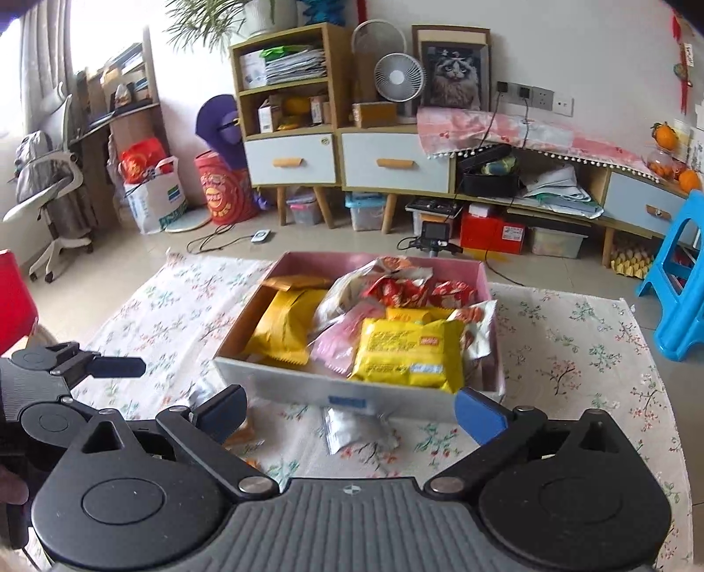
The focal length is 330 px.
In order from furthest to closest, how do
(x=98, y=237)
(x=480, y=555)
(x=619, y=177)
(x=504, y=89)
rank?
(x=98, y=237) → (x=504, y=89) → (x=619, y=177) → (x=480, y=555)

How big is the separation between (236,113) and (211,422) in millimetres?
1372

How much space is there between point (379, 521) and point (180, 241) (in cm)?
160.6

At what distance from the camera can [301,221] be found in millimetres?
1325

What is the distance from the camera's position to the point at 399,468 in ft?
0.771

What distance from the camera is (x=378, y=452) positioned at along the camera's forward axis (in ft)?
0.813

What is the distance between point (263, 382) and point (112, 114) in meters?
1.835

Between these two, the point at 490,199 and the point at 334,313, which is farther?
the point at 490,199

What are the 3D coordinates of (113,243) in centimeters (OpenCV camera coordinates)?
(-142.6, -40.1, 152.9)

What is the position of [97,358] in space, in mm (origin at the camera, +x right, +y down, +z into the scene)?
(-206, 38, 202)

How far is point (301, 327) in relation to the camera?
0.319 m

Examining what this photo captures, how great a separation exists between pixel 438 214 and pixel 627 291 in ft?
2.483

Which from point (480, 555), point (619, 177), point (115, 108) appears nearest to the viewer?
point (480, 555)

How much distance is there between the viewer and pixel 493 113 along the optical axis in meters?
0.893

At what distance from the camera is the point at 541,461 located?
5.7cm

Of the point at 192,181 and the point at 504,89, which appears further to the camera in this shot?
the point at 192,181

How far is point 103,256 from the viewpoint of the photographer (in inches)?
56.21

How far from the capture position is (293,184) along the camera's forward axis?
1160 millimetres

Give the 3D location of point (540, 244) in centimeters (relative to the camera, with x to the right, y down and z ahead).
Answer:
(66.8, -24.0, 102.2)

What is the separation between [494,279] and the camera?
96.0 cm

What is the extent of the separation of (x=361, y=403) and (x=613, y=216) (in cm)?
111.6

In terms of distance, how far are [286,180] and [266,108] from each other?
11.77 inches
